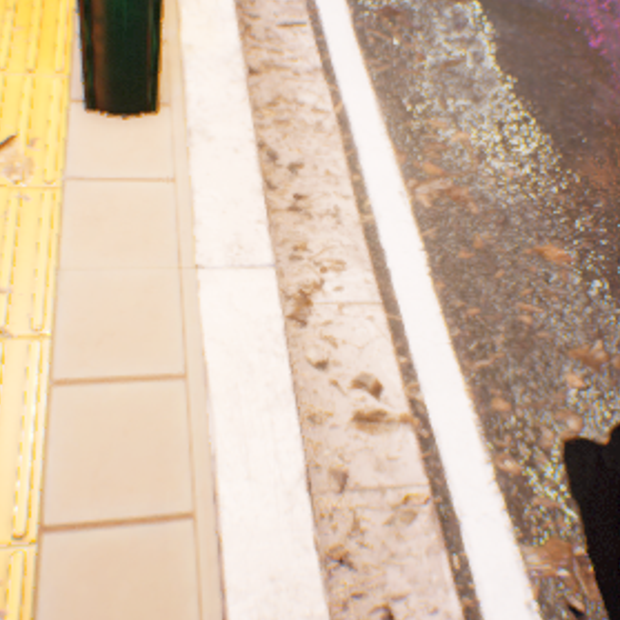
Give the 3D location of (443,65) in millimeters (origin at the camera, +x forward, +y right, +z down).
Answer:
(3120, 600, -1111)

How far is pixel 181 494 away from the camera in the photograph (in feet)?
5.44

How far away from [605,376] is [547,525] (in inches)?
22.8

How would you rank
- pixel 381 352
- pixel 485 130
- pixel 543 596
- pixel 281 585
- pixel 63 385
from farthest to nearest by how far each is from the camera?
pixel 485 130, pixel 381 352, pixel 543 596, pixel 63 385, pixel 281 585

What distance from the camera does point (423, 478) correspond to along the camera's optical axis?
2.02 m

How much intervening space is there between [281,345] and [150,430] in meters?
0.41

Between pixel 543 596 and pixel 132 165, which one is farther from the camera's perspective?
pixel 132 165

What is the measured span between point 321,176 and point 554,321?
3.14 feet

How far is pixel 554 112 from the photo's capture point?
10.1 feet

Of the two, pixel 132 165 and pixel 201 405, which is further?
pixel 132 165

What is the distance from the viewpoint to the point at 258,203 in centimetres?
218

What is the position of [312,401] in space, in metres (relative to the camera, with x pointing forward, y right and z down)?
(2.07, 0.01, 0.25)

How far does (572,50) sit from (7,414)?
9.97 ft

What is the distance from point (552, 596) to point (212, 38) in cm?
212

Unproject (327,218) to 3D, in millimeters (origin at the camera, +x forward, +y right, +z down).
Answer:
(2463, 61, -327)

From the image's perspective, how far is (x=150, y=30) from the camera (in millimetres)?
2019

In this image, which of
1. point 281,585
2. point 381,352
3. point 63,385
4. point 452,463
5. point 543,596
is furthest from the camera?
point 381,352

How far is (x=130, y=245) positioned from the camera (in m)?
2.00

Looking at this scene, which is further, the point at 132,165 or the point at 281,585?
the point at 132,165

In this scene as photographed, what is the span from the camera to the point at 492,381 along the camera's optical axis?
88.5 inches

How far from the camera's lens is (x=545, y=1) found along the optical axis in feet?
11.9

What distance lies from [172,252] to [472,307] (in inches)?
40.2

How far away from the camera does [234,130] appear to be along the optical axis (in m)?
2.33
